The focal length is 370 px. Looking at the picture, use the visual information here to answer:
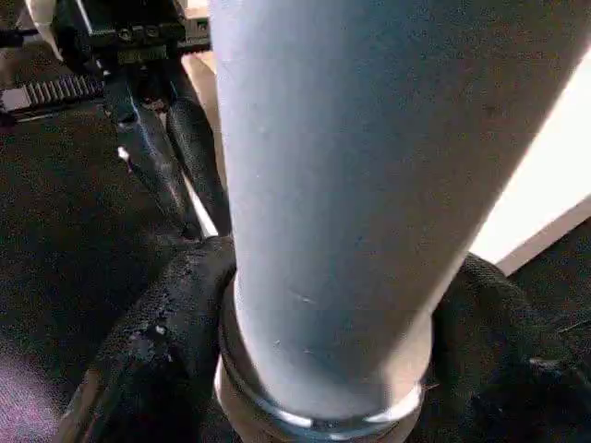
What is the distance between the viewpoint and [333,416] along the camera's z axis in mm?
80

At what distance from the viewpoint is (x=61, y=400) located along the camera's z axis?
118mm

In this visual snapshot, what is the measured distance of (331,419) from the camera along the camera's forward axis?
8.0 cm

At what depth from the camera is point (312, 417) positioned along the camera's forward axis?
8.0 cm

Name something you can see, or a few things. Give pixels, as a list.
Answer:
- leg [342, 203]
